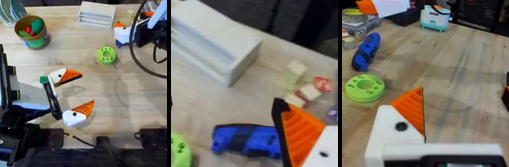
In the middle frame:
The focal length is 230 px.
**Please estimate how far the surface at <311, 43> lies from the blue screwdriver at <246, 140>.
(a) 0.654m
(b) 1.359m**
(b)

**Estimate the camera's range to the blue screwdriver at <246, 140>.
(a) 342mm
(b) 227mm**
(a)

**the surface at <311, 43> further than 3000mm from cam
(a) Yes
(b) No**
(b)

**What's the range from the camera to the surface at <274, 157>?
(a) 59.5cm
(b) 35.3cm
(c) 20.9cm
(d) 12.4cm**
(b)

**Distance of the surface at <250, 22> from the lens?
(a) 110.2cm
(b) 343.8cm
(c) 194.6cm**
(c)

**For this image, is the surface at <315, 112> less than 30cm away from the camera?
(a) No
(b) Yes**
(a)

